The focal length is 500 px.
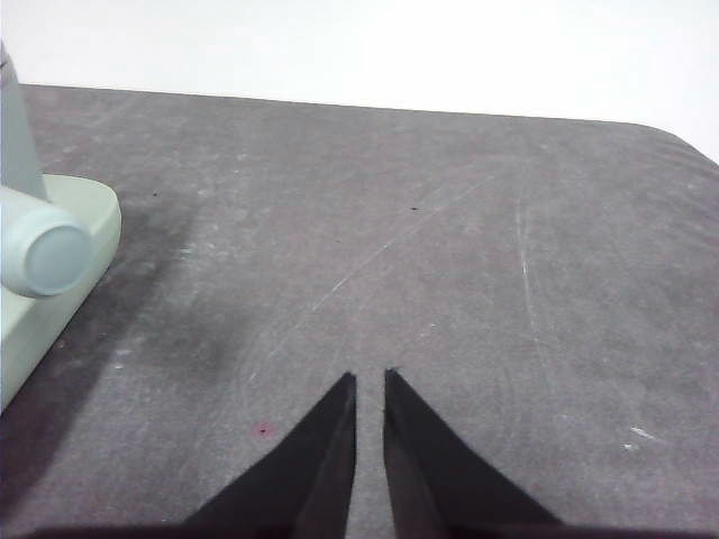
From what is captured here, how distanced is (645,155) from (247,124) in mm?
481

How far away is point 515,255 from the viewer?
401mm

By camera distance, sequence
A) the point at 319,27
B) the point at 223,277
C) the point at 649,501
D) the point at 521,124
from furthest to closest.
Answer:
the point at 521,124 → the point at 319,27 → the point at 223,277 → the point at 649,501

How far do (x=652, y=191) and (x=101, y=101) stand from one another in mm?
641

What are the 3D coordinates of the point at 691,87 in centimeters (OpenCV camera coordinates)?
(43.0, -24.2, 67.6)

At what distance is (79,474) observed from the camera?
8.69 inches

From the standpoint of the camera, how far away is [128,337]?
0.29 metres

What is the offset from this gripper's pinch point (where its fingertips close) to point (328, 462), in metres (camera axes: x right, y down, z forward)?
(-0.007, 0.002, -0.041)

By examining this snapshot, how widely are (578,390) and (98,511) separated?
9.58 inches

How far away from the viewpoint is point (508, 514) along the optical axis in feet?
0.22

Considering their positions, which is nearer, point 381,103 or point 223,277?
point 223,277

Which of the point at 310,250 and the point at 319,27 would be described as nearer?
the point at 310,250

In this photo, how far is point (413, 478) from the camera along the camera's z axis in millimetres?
82

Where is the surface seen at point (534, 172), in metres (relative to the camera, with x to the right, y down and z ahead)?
(0.178, -0.103, 0.545)

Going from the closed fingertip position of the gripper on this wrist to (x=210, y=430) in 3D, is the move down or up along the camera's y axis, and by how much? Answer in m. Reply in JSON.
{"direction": "down", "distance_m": 0.049}

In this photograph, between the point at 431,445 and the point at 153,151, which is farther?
the point at 153,151

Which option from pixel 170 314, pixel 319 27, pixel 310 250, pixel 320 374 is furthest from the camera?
pixel 319 27

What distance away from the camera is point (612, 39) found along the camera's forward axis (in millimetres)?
647

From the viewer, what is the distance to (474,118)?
693 millimetres

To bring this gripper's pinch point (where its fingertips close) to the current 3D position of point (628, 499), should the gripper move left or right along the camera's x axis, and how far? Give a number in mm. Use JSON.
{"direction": "right", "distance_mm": 118}

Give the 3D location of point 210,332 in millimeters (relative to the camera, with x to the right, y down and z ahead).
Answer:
(-94, 39, 301)

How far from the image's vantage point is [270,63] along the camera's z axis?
0.66m

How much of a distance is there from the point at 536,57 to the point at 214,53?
41.6cm

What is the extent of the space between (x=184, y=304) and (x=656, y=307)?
1.053 feet

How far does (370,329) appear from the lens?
0.32 metres

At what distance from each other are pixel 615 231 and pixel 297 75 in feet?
1.45

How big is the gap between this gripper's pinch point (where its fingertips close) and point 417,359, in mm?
177
